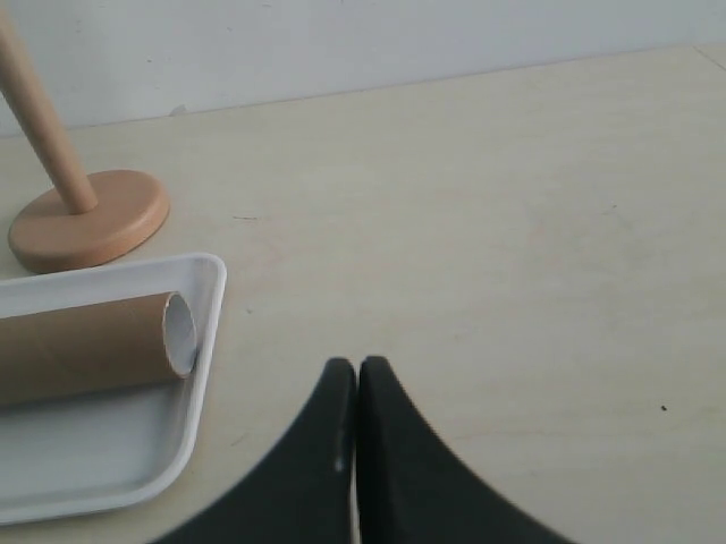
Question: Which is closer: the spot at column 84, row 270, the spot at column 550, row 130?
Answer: The spot at column 84, row 270.

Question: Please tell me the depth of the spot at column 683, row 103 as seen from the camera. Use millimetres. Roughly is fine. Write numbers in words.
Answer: Five hundred thirty-six millimetres.

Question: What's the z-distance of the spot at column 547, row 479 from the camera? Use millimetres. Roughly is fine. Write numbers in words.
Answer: Two hundred sixty-seven millimetres.

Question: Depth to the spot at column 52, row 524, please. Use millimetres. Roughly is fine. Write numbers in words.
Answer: Two hundred eighty-two millimetres.

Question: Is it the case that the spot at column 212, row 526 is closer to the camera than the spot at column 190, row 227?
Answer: Yes.

